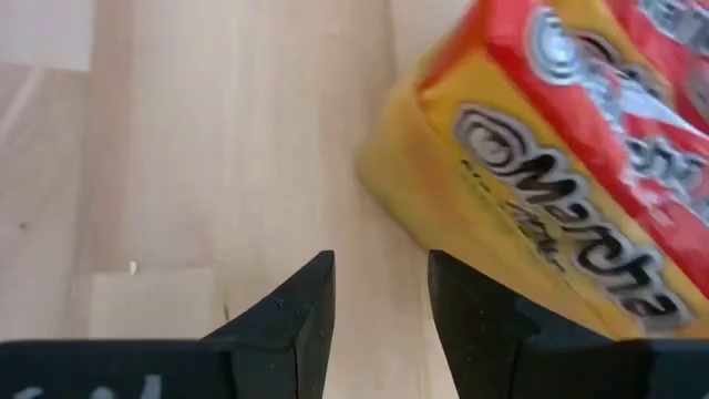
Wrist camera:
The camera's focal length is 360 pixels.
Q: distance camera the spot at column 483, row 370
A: 2.9 in
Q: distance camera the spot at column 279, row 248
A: 6.0 in
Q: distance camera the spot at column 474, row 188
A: 4.9 in
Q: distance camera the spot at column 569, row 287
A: 4.8 in
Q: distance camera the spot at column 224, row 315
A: 5.5 in
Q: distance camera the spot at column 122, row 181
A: 5.4 in
